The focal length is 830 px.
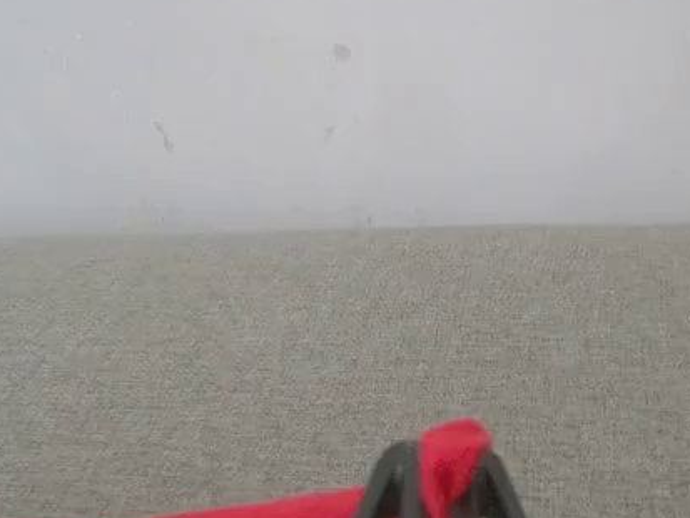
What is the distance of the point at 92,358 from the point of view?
341 mm

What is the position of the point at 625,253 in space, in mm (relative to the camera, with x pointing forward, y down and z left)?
(366, -3, -126)

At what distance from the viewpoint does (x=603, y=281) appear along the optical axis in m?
0.343

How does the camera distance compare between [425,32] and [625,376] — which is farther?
[425,32]

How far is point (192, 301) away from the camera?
37.2cm

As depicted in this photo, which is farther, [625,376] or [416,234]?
[416,234]

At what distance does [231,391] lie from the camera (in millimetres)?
309

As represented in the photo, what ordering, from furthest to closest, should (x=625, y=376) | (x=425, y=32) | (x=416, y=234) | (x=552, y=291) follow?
(x=425, y=32), (x=416, y=234), (x=552, y=291), (x=625, y=376)

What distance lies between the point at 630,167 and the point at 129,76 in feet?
0.989

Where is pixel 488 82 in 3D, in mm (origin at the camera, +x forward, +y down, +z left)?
(472, -98, -80)

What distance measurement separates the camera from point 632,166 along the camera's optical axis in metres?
0.479

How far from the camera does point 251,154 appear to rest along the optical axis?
0.538 meters

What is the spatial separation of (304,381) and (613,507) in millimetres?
122

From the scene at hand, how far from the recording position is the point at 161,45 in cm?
50.7

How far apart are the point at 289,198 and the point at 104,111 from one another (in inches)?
4.85

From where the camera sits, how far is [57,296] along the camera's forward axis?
0.396 meters

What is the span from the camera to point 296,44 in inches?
19.14

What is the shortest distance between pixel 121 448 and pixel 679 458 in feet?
0.615

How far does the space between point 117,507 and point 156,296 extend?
132mm

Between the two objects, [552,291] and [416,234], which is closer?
[552,291]

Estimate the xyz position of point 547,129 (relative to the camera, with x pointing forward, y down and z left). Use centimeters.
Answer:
(47.9, -7.4, -11.6)

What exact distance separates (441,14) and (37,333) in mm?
259

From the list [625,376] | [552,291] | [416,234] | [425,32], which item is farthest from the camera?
[425,32]
